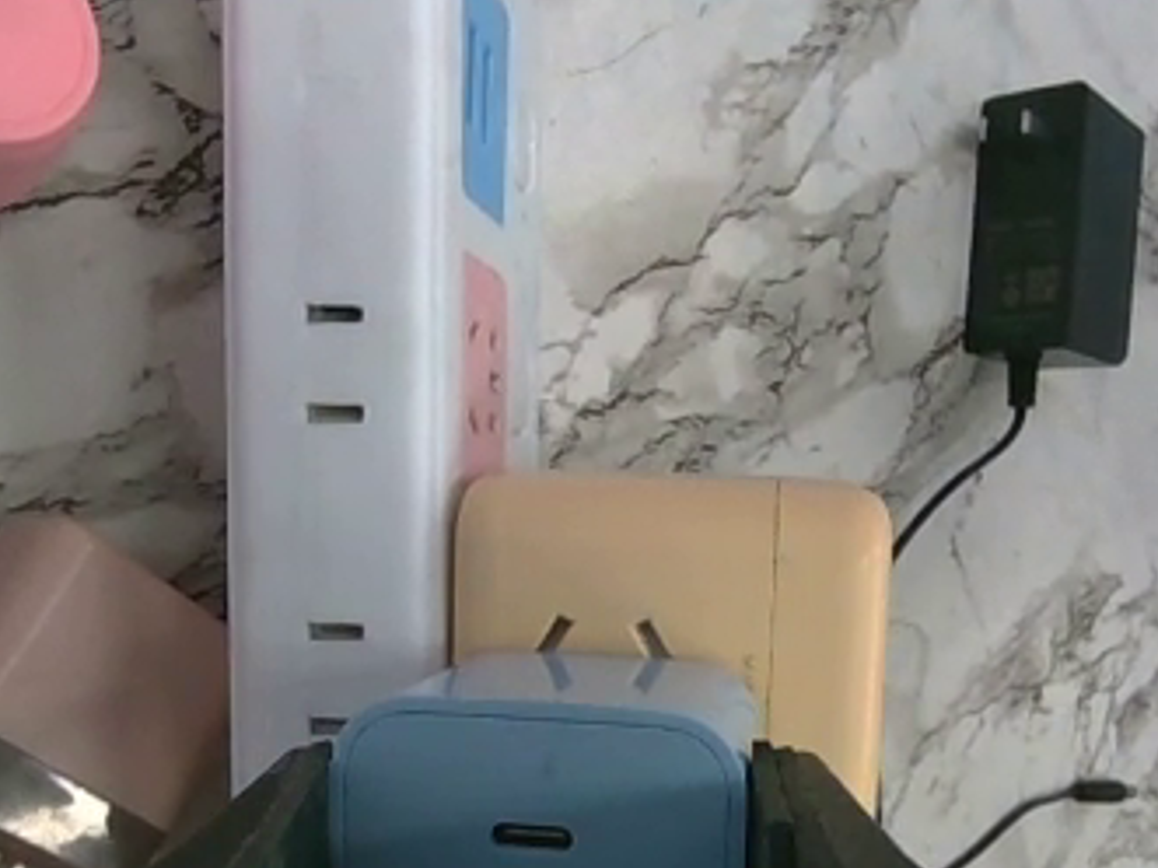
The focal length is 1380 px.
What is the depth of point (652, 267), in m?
0.305
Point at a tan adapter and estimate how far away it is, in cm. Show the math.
Pixel: (750, 575)
Edges: (454, 618), (884, 645)
Apparent size = sqrt((884 - 454)**2 + (645 - 618)**2) = 431 px
Physical size ~ 5.7 cm
Depth = focal length * physical size / apparent size = 1380 * 5.7 / 431 = 18.3 cm
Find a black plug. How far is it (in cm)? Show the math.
Pixel: (1061, 155)
Edges: (1045, 353), (1065, 85)
Apparent size = sqrt((1065 - 1045)**2 + (353 - 85)**2) = 269 px
Physical size ~ 7.4 cm
Depth = focal length * physical size / apparent size = 1380 * 7.4 / 269 = 38.0 cm
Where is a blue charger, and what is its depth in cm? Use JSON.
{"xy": [540, 810], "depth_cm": 13.9}
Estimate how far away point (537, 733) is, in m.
0.138
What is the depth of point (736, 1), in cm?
31.8
